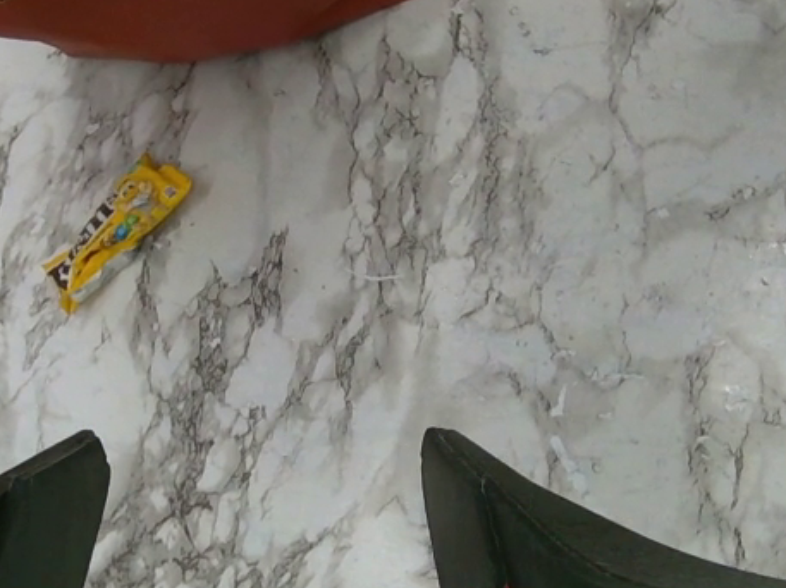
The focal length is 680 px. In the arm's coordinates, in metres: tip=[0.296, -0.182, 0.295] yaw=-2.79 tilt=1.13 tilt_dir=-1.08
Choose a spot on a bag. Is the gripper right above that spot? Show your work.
Bag: pixel (169, 0)
Spot straight below the gripper: (412, 491)
Offset right in the picture: about -0.092 m
Offset up in the picture: about 0.242 m
Picture right, in the arm's axes = (cos(yaw), sin(yaw)) = (cos(-2.79), sin(-2.79)) = (-0.939, -0.344)
Picture up, in the arm's axes = (-sin(yaw), cos(yaw)) = (0.344, -0.939)
Move = offset right * picture right + offset up * picture up = -0.092 * (-0.939, -0.344) + 0.242 * (0.344, -0.939) = (0.170, -0.196) m
Target = tip + move = (0.296, -0.182) + (0.170, -0.196) = (0.466, -0.378) m
Distance to move = sqrt(0.170^2 + (-0.196)^2) = 0.259 m
Lined up (within 0.02 m)? 0.259 >= 0.02, so no
